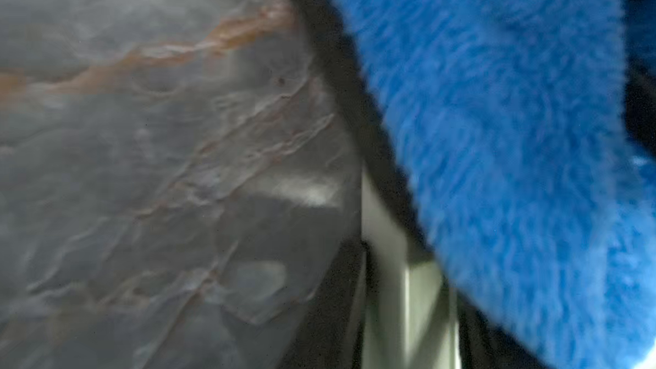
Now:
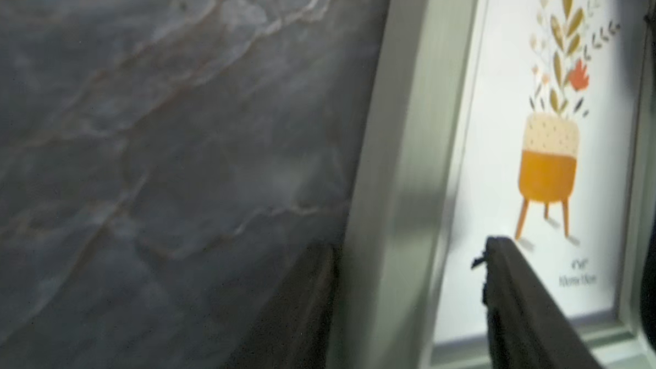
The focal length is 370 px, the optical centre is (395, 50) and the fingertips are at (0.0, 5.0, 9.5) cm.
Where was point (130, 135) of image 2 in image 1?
[226, 204]
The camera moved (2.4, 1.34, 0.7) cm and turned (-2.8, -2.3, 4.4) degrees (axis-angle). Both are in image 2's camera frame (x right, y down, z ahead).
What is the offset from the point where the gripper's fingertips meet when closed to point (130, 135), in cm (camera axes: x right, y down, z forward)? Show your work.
Match in image 1: (226, 204)
Lens distortion: small
Without the rotation = (226, 204) rotated by (2.8, 2.3, -4.4) degrees = (258, 192)
Shift in x = 258 - 130 = 128 px
Pixels from centre = 258 - 395 = -137 px
Depth = (focal length * move right - pixels from centre * move ahead) / shift = (370 * 2.4 - (-137) * 0.7) / 128 = (888 - (-95.9)) / 128 = 983.9 / 128 = 7.7 cm
Right of the camera = (x - centre x) * depth / focal length = (130 - 395) * 7.7 / 370 = -5.5 cm
Down from the camera = (y - centre y) * depth / focal length = (135 - 50) * 7.7 / 370 = 1.8 cm
From the fingertips = (right, down, depth) - fingertips = (-5.5, 1.8, 7.7) - (0.0, 5.0, 9.5) = (-5.5, -3.2, -1.8) cm
Between the fingers? no
